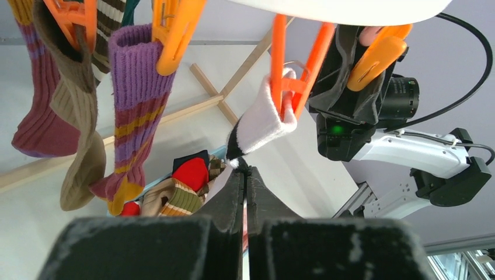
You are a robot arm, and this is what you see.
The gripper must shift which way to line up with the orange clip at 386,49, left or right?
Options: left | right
right
